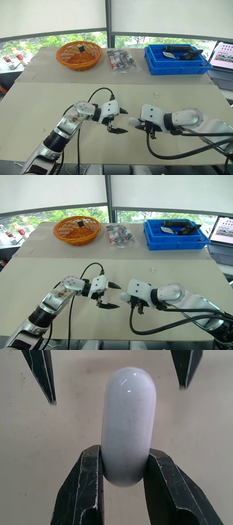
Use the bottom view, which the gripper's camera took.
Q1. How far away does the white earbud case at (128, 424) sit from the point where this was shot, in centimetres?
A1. Roughly 7.6 cm

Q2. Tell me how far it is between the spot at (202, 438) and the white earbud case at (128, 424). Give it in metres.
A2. Roughly 0.108 m

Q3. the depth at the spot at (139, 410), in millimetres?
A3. Roughly 74 mm

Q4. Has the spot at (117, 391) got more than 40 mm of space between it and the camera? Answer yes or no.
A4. Yes

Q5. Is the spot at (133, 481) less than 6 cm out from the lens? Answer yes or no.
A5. No

